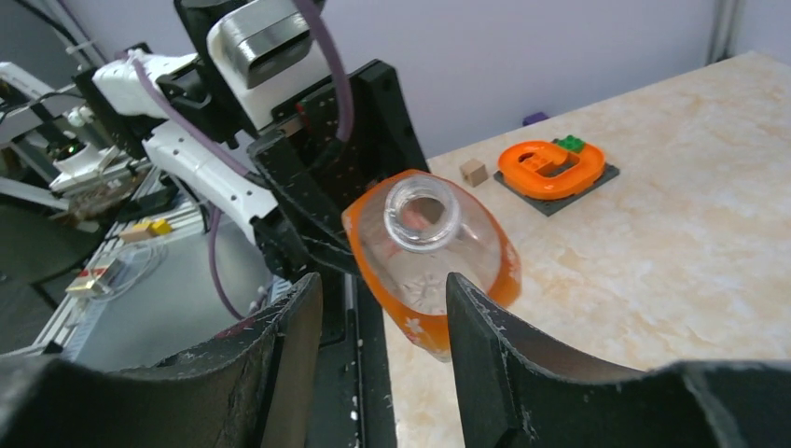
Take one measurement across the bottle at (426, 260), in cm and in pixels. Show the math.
Real size ≈ 7.1 cm
Endpoints: (378, 300), (487, 211)
Apparent size = √((487 - 378)² + (300 - 211)²) = 141 px
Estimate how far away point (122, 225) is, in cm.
94.8
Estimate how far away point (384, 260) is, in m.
0.19
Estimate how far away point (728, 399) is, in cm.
3.2
